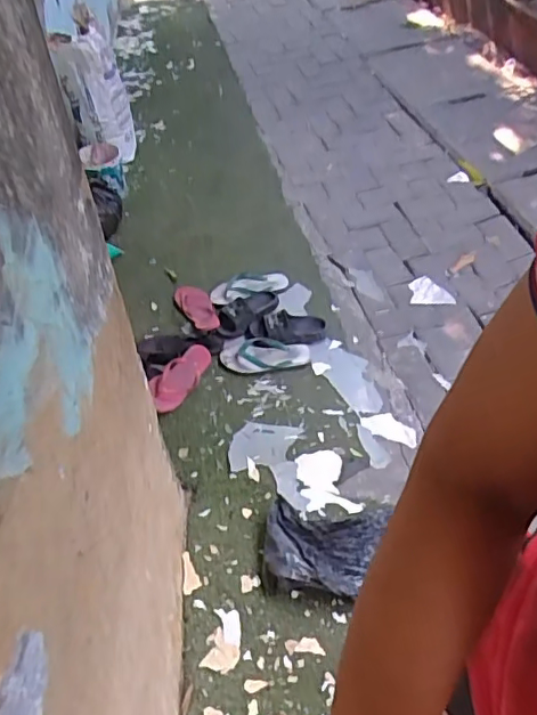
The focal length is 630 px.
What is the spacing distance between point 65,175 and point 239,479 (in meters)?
0.94

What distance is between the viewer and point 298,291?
2034 millimetres

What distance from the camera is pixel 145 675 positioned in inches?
38.54

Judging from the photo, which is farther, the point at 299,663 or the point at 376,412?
the point at 376,412

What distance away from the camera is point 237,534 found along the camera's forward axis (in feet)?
4.78

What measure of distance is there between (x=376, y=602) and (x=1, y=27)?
65.0 cm

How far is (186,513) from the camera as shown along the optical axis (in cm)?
150.1

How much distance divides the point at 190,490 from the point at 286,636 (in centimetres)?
41.1

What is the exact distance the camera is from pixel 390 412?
1.72 metres

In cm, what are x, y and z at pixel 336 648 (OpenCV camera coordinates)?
(13.9, 59.2, 129.8)

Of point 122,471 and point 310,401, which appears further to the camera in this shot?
point 310,401

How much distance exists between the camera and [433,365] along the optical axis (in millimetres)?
1848

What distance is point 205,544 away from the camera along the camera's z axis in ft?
4.71

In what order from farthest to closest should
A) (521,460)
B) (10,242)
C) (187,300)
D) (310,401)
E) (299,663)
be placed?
(187,300)
(310,401)
(299,663)
(10,242)
(521,460)

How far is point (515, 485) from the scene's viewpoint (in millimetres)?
354

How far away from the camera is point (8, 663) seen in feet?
1.69

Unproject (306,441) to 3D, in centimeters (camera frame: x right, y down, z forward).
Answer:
(9.7, 21.7, 163.1)

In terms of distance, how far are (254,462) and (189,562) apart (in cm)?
29.6

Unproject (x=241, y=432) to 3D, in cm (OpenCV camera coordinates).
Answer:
(-7.0, 19.3, 163.1)

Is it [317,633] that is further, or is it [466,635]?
[317,633]

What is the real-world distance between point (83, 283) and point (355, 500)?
0.94 metres

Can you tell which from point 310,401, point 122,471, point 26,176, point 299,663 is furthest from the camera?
point 310,401

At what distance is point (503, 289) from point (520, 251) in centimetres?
30.7
